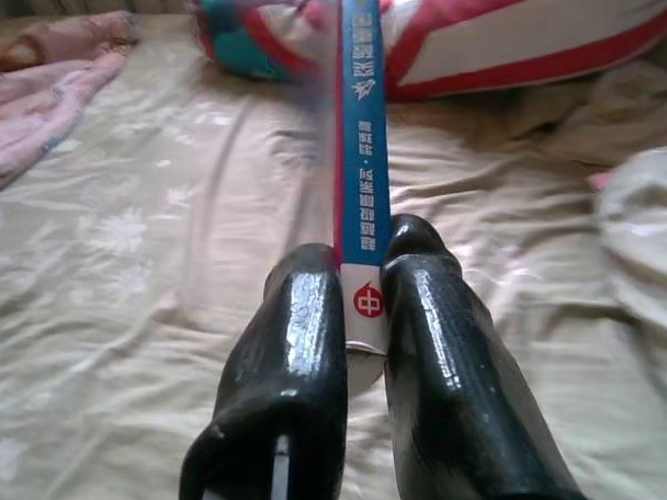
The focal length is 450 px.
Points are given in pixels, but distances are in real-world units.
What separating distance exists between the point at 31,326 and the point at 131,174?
302mm

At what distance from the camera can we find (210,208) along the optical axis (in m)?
0.633

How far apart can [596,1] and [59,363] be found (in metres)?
0.749

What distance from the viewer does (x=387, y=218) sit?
95mm

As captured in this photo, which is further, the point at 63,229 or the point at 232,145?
the point at 232,145

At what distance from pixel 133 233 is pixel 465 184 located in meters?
0.477

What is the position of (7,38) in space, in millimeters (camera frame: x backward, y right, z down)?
(-1161, -882, -571)

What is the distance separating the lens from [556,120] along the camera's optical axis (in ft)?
2.210

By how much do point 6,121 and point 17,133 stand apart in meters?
0.071

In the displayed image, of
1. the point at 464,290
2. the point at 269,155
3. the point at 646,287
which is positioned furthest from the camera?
the point at 269,155

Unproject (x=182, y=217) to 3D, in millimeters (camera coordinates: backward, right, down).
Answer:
(-623, -218, -46)

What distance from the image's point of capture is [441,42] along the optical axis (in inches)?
26.30

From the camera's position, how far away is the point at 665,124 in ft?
2.023

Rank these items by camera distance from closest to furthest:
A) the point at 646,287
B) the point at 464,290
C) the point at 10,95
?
the point at 464,290 → the point at 646,287 → the point at 10,95

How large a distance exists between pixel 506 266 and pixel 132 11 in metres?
1.391

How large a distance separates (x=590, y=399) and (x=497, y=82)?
1.591ft

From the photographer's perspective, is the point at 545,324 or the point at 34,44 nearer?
the point at 545,324

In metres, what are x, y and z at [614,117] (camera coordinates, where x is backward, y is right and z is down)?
(-0.632, 0.411, -0.194)

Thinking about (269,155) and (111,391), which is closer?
(111,391)

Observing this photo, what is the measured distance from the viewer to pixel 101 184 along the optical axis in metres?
0.696

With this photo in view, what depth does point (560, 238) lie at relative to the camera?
0.545 meters

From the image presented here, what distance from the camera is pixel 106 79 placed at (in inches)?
37.71

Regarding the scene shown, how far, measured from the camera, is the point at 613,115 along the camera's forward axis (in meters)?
0.632
